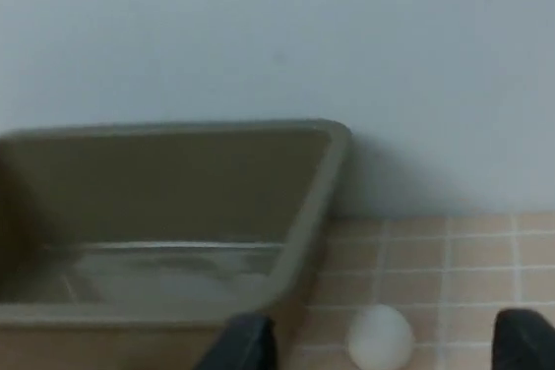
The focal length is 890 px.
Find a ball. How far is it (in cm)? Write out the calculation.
Position in the image: (379, 335)
Edges: (347, 339), (413, 339)
Apparent size = 413 - 347 = 66 px
Actual size ~ 3.9 cm
Depth = focal length * actual size / apparent size = 890 * 3.9 / 66 = 52.6 cm
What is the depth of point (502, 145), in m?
0.657
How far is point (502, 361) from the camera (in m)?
0.105
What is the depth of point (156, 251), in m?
0.691
